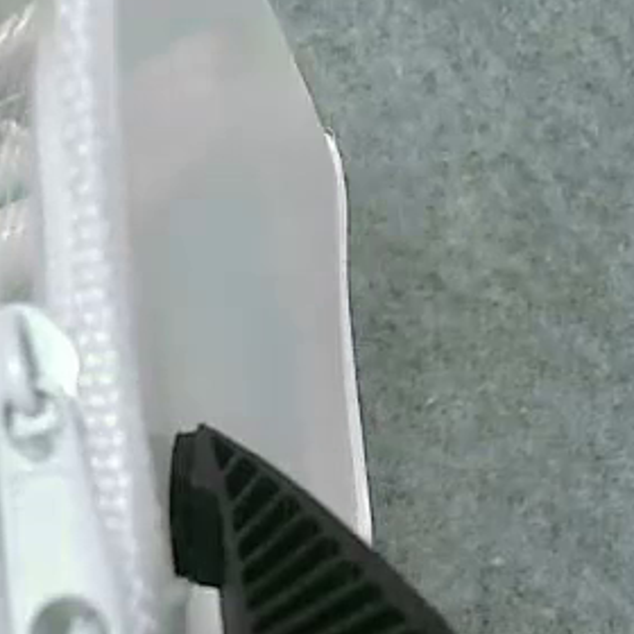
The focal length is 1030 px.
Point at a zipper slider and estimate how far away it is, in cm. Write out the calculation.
Location: (28, 365)
Opposite edges: (15, 304), (67, 628)
Apparent span = √((67 − 15)² + (628 − 304)²) = 328 px
Real span ≈ 3.1 cm
Depth = focal length × real span ÷ apparent span = 1030 × 3.1 ÷ 328 = 9.7 cm
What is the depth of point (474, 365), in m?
0.31
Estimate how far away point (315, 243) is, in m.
0.28
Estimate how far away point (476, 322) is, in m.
0.31
